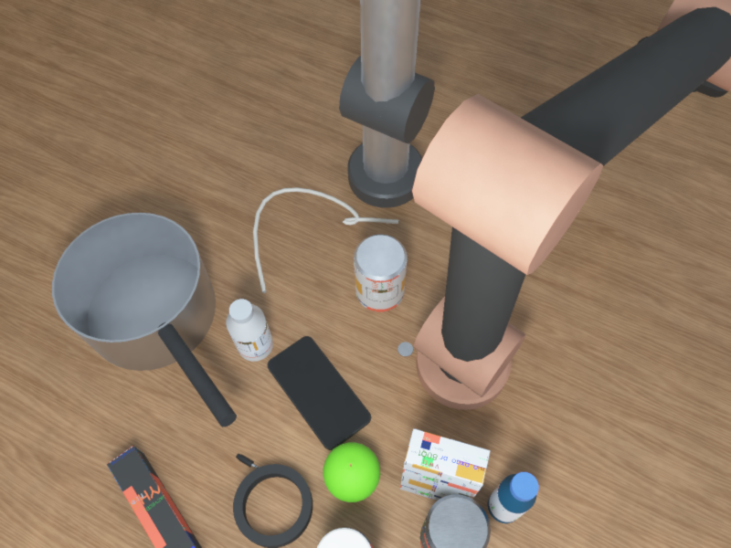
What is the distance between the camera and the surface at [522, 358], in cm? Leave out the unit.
96.6
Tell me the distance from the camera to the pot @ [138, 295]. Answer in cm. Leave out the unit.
101.9
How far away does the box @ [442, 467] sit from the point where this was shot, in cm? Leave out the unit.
73.5
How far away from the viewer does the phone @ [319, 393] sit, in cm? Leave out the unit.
93.7
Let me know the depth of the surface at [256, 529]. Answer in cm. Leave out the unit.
86.1
